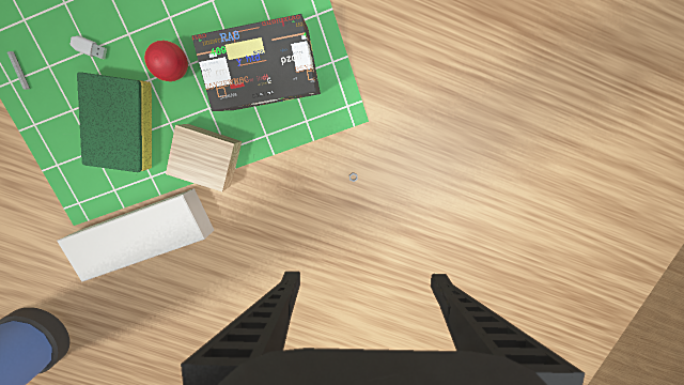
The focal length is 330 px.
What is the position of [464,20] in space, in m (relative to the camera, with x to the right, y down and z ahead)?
(0.130, -0.183, 0.352)

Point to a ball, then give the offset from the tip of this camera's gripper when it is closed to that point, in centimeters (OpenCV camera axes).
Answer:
(166,60), offset (-18.5, -17.5, 15.5)

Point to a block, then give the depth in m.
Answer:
[203,157], 0.359 m

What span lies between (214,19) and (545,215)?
1.451 ft

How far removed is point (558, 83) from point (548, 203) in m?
0.14

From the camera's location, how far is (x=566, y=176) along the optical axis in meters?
0.39

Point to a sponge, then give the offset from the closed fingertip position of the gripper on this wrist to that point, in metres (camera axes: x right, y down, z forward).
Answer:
[114,122], offset (-0.255, -0.120, 0.182)

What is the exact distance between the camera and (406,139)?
0.38m

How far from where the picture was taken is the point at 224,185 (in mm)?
371

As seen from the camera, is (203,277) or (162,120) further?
(203,277)

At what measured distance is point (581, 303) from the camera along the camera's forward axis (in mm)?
433

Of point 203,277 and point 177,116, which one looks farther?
point 203,277

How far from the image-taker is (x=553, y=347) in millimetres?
450

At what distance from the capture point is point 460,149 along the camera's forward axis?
385 millimetres

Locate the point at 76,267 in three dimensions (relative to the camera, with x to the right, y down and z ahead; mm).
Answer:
(-315, 89, 392)

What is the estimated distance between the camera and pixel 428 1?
348mm

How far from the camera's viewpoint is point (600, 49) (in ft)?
1.17

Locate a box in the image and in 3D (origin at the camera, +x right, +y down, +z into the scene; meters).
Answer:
[257,63], at (-0.078, -0.119, 0.305)

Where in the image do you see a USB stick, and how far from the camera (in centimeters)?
(88,47), 35.2 centimeters

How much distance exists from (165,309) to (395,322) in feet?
1.01

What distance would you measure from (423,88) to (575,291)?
329 mm
